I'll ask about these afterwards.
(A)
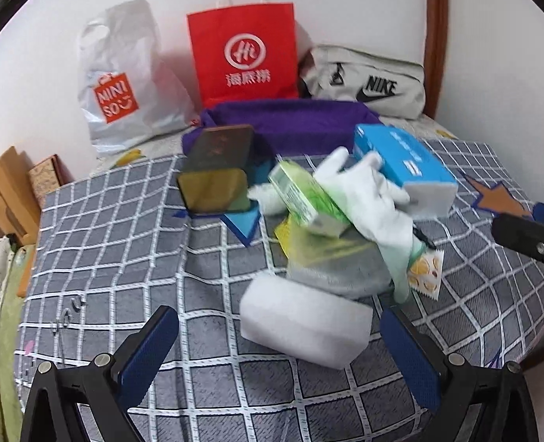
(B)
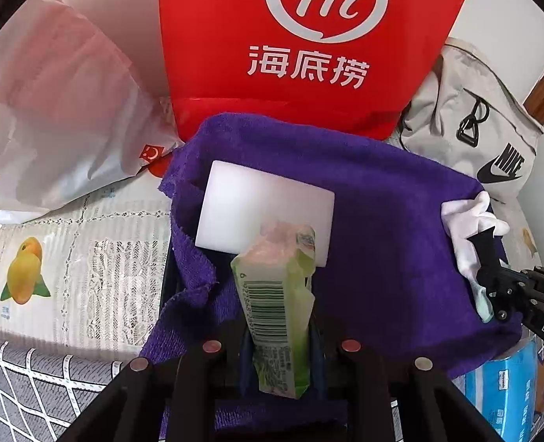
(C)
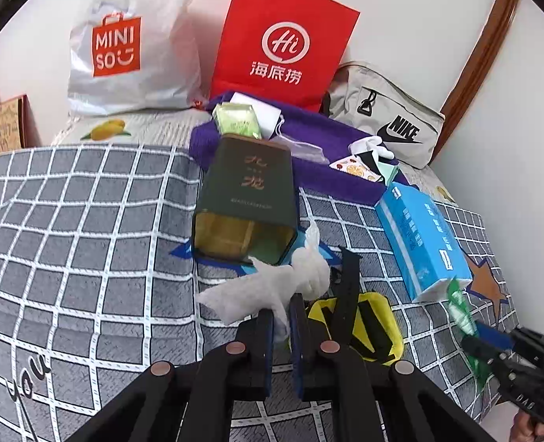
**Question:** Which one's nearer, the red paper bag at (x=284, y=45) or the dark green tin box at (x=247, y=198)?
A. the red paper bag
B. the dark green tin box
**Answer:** B.

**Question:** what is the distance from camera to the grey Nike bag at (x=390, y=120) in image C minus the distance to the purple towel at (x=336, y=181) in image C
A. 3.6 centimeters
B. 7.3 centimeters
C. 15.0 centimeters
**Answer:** C.

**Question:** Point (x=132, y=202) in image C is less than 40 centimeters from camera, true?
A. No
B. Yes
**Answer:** B.

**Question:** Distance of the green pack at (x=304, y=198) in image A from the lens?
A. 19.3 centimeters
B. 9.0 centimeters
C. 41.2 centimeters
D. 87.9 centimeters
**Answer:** A.

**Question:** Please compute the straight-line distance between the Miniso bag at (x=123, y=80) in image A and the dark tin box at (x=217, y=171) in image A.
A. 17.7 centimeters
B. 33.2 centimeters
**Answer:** B.

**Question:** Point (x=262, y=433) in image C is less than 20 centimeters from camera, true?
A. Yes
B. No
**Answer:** A.

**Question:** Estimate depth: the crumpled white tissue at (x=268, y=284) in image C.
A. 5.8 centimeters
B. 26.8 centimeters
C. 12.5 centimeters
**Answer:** C.

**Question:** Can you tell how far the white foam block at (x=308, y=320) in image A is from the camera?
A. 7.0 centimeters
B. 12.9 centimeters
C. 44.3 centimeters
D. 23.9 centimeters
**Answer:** B.

